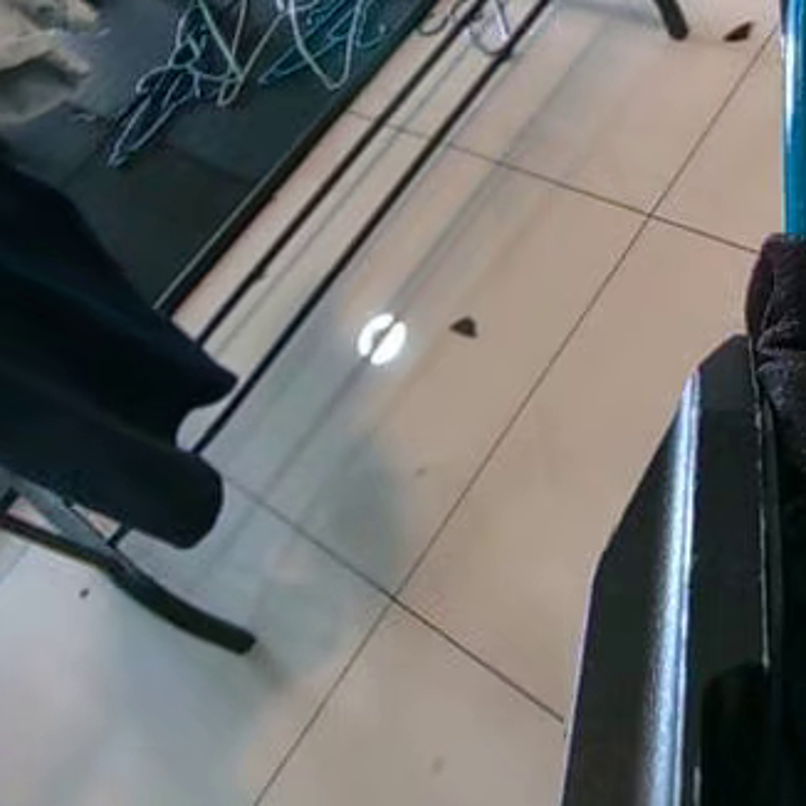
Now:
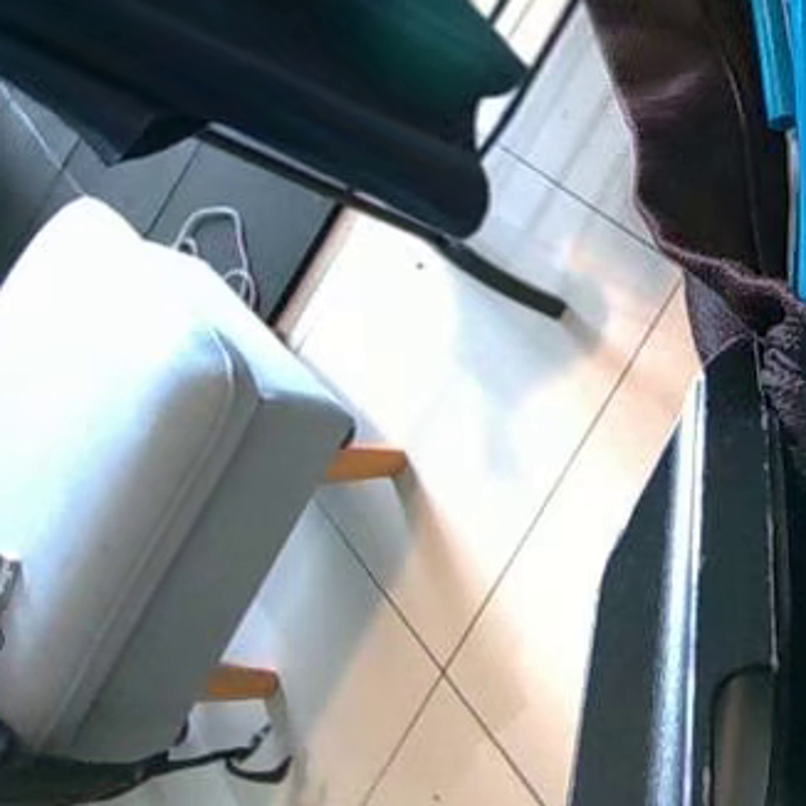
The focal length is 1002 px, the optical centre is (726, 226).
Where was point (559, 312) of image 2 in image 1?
[246, 647]
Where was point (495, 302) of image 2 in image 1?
[171, 638]
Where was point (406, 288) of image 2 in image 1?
[66, 619]
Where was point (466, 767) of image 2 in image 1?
out of view
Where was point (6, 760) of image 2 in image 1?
out of view
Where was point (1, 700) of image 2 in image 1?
out of view
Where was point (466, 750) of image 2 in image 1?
out of view
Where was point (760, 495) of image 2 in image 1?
on the gripper
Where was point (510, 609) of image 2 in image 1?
out of view
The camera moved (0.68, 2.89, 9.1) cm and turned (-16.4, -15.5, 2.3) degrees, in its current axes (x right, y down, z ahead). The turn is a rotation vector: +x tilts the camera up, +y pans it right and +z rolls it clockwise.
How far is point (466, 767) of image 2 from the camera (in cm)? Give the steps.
In image 1: out of view, so can't triangulate
Estimated depth: about 101.1 cm
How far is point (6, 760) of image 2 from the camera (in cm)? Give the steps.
In image 1: out of view, so can't triangulate
Estimated depth: about 88.5 cm
